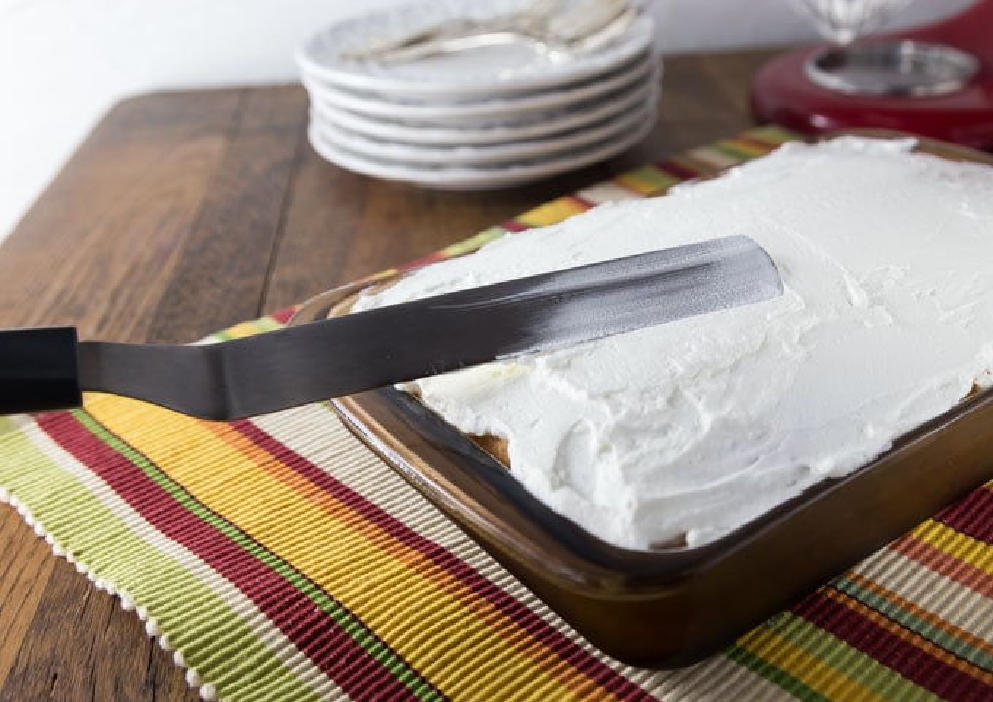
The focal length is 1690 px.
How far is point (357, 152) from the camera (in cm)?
94.9
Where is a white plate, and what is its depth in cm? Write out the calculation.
Location: (482, 105)
Endpoints: (313, 99), (654, 79)
Size in pixels = √((654 − 313)² + (99 − 79)²) = 342 px
Physical size ≈ 18.5 cm
Distance from the camera = focal length × physical size ÷ size in pixels = 1690 × 18.5 ÷ 342 = 91.4 cm
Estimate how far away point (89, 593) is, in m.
0.677
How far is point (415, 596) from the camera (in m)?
0.663
